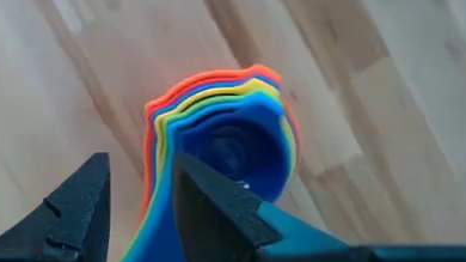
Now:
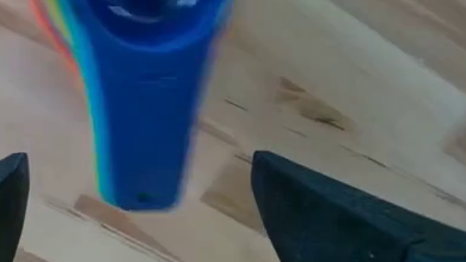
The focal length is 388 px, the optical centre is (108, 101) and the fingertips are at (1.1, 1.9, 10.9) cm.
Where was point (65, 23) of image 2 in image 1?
[162, 164]
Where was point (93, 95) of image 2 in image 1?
[152, 218]
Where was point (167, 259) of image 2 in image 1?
out of view
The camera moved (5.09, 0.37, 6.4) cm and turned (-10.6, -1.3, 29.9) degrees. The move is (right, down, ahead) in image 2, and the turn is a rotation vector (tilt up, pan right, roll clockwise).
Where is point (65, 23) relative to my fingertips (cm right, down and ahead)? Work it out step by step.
Match in image 1: (162, 164)
Lens distortion: small
Without the rotation = (162, 164) rotated by (10.6, 1.3, -29.9) degrees = (176, 58)
Parallax in x = 176 - 65 = 111 px
Pixels from centre = 176 - 108 = 68 px
Depth = (focal length · move right - pixels from centre · move ahead) / parallax = (388 · 5.09 - 68 · 6.4) / 111 = (1974.92 - 435.2) / 111 = 1539.72 / 111 = 13.9 cm
Right of the camera = (x - centre x) · depth / focal length = (65 - 108) · 13.9 / 388 = -1.5 cm
Down from the camera = (y - centre y) · depth / focal length = (23 - 101) · 13.9 / 388 = -2.8 cm
From the fingertips = (right, down, depth) - fingertips = (-1.5, -2.8, 13.9) - (1.1, 1.9, 10.9) = (-2.6, -4.7, 3.0) cm
Is that point where the fingertips would close? no
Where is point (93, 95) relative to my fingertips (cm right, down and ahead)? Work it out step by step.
Match in image 1: (152, 218)
Lens distortion: small
Without the rotation = (152, 218) rotated by (10.6, 1.3, -29.9) degrees = (192, 108)
Parallax in x = 192 - 93 = 99 px
Pixels from centre = 192 - 108 = 84 px
Depth = (focal length · move right - pixels from centre · move ahead) / parallax = (388 · 5.09 - 84 · 6.4) / 99 = (1974.92 - 537.6) / 99 = 1437.32 / 99 = 14.5 cm
Right of the camera = (x - centre x) · depth / focal length = (93 - 108) · 14.5 / 388 = -0.6 cm
Down from the camera = (y - centre y) · depth / focal length = (95 - 101) · 14.5 / 388 = -0.2 cm
From the fingertips = (right, down, depth) - fingertips = (-0.6, -0.2, 14.5) - (1.1, 1.9, 10.9) = (-1.7, -2.1, 3.6) cm
Is that point where the fingertips would close? no
